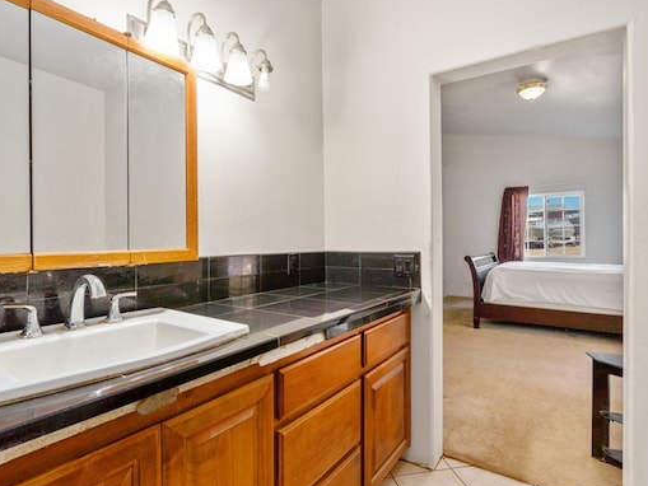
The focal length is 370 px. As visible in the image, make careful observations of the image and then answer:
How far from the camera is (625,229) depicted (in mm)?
1458

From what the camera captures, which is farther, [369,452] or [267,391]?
[369,452]

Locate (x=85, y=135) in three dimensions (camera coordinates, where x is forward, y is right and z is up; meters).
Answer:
(1.21, -0.78, 0.35)

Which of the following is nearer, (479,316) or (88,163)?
(88,163)

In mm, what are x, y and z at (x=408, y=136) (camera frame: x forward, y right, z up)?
(1917, 431, 545)

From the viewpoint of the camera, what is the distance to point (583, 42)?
155 centimetres

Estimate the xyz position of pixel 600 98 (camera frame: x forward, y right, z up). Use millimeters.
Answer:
(3978, 2927, 1531)

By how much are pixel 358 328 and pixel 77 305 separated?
905mm

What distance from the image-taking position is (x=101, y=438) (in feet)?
2.14

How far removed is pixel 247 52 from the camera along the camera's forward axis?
1778 millimetres

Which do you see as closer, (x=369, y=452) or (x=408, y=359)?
(x=369, y=452)

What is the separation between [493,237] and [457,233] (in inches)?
23.1

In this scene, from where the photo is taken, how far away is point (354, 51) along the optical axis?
6.93 feet

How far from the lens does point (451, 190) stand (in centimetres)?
675

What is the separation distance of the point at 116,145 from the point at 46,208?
32cm

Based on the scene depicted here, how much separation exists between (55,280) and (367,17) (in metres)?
1.96

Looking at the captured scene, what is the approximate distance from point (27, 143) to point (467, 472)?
87.9 inches

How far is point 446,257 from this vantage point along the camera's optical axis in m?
6.72

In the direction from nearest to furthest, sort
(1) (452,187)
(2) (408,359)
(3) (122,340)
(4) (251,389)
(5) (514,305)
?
(4) (251,389), (3) (122,340), (2) (408,359), (5) (514,305), (1) (452,187)

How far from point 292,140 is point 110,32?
3.14 ft

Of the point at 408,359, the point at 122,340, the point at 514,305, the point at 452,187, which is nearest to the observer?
the point at 122,340

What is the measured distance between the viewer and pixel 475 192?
6.64 meters

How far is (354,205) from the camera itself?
212 cm
